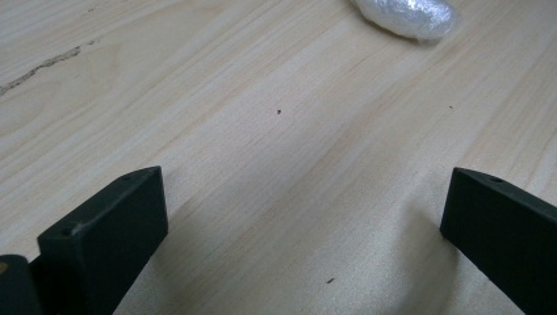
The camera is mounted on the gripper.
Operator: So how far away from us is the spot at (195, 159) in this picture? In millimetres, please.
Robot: Around 109 mm.
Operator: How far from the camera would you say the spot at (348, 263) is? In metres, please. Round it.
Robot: 0.09 m or so.
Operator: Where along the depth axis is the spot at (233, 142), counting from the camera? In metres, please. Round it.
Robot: 0.11 m, roughly.
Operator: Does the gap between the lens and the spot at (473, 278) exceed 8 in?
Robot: No
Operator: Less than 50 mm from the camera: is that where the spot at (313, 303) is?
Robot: No
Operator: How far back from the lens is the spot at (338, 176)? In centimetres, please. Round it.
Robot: 11 cm from the camera.
